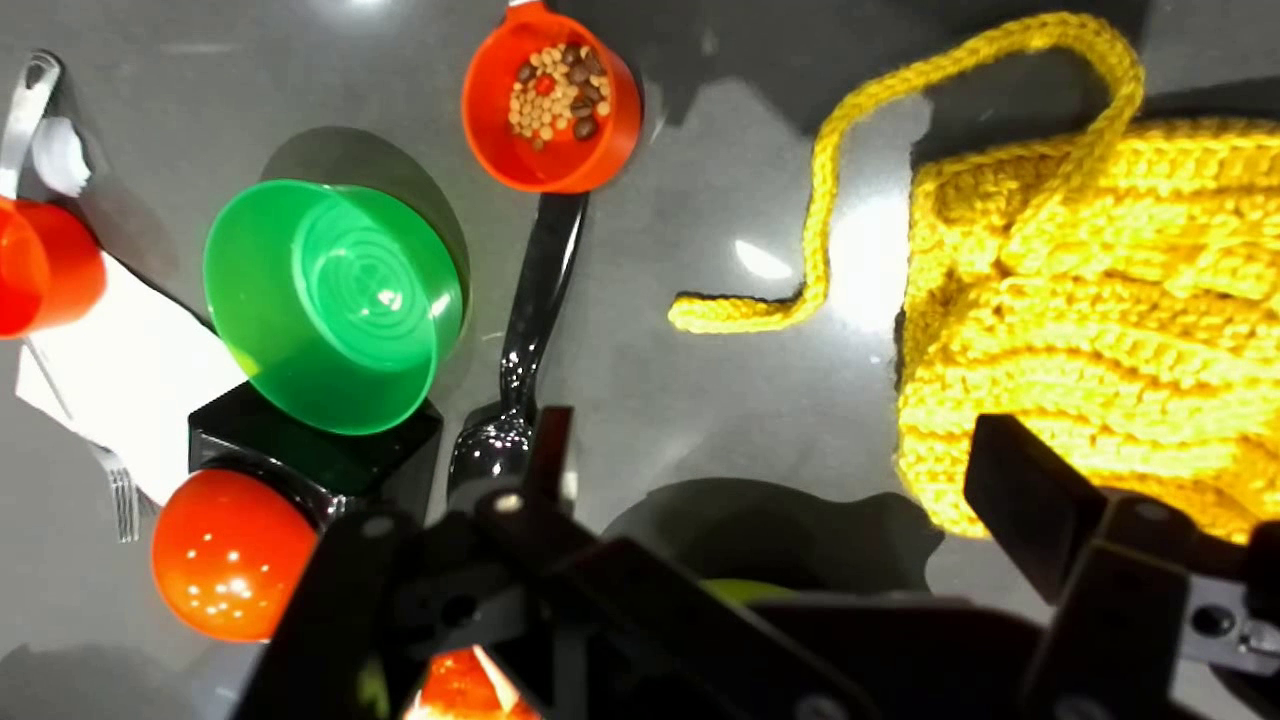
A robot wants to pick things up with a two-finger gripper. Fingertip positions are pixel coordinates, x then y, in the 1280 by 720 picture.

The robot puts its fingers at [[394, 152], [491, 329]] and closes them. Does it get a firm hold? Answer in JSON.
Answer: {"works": false, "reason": "blocked"}

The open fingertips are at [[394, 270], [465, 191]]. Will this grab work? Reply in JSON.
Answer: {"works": true}

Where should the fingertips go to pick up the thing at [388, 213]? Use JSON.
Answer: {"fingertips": [[386, 255], [487, 223]]}

